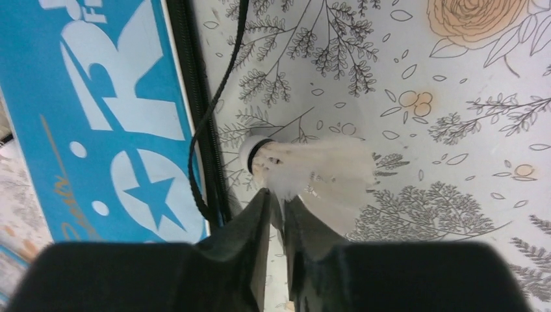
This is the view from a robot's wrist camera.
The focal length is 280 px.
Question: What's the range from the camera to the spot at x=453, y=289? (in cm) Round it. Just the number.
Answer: 3

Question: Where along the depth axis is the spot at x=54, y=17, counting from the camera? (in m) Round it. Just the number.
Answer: 0.19

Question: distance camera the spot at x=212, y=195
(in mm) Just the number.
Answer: 208

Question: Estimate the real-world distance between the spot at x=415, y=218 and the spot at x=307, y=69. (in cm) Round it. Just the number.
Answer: 12

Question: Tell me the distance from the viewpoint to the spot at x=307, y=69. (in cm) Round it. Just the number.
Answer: 16

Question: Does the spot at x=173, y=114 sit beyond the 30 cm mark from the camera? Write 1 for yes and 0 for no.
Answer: 0

